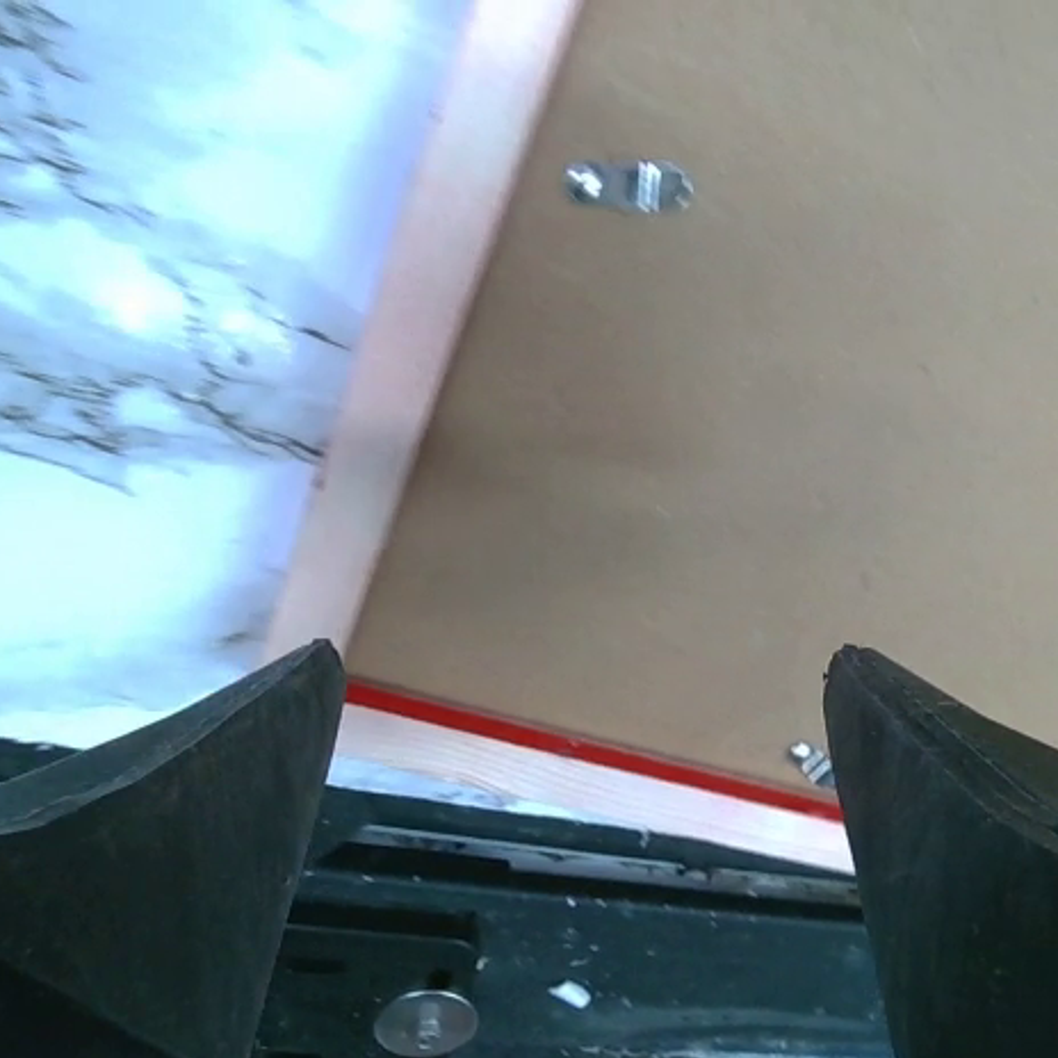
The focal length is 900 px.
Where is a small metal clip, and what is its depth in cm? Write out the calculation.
Position in the image: (648, 183)
Edges: (568, 186), (692, 186)
Apparent span = 692 - 568 = 124 px
Real span ≈ 2.4 cm
Distance from the camera = focal length · real span / apparent span = 900 · 2.4 / 124 = 17.4 cm
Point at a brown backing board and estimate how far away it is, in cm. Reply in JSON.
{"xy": [967, 388], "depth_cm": 20.4}
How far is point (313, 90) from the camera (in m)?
0.158
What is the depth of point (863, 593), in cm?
22.6
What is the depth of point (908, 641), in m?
0.235
